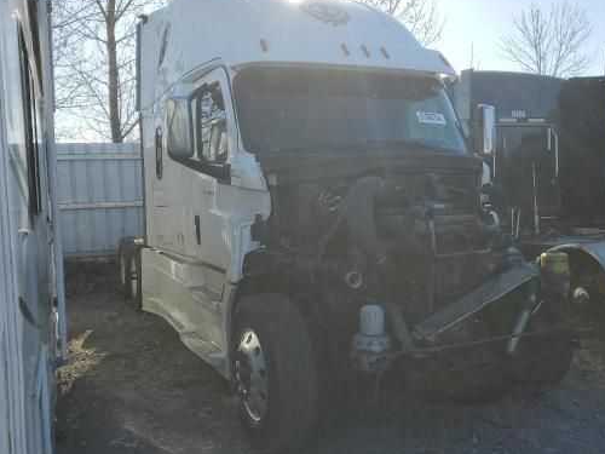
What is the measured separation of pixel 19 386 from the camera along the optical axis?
6.74 ft

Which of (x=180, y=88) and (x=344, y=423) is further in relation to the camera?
(x=180, y=88)

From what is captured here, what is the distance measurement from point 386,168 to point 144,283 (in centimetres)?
462

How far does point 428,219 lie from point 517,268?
2.69 ft

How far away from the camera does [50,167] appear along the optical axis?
14.5 ft

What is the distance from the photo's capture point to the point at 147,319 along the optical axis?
8.80 meters

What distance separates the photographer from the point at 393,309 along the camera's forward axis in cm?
401

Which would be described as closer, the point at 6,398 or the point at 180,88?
the point at 6,398

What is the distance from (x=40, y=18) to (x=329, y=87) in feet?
6.91

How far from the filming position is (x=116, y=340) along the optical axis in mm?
7654

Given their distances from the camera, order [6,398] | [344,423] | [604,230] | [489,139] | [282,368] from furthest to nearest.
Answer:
[604,230], [489,139], [344,423], [282,368], [6,398]

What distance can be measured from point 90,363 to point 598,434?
4778 mm

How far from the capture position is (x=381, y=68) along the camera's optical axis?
17.2 feet

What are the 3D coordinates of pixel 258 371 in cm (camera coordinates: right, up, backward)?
(-29, -94, -426)

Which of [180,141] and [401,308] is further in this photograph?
[180,141]

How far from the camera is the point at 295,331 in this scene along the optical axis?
409cm

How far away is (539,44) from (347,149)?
2492cm

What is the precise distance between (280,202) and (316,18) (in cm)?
172

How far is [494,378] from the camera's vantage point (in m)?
4.12

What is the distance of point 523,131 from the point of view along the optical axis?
9630 millimetres

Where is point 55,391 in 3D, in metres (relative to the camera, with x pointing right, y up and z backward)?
(-1.68, -1.12, -4.48)

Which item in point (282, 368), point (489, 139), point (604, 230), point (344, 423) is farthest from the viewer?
point (604, 230)

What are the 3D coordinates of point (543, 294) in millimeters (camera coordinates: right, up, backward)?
(1648, -463, -4367)
